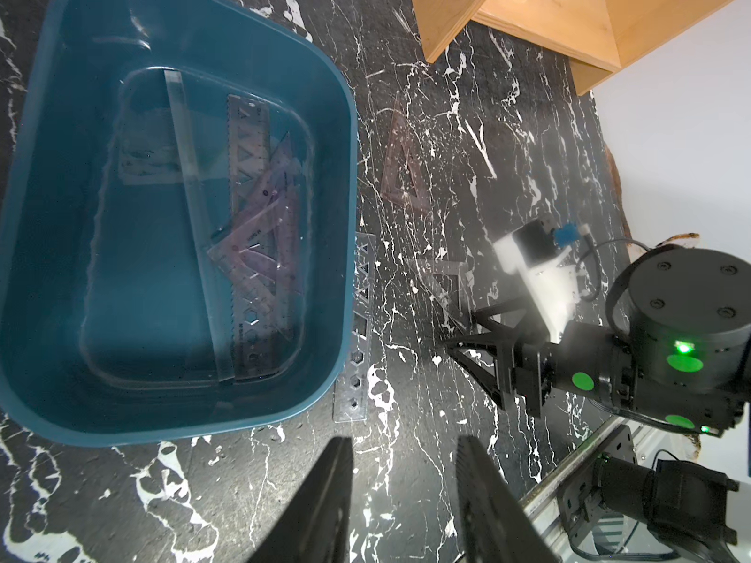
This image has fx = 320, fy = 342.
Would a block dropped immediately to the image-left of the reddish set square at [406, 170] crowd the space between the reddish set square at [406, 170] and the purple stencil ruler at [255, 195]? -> yes
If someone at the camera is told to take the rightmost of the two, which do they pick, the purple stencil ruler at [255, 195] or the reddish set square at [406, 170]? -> the reddish set square
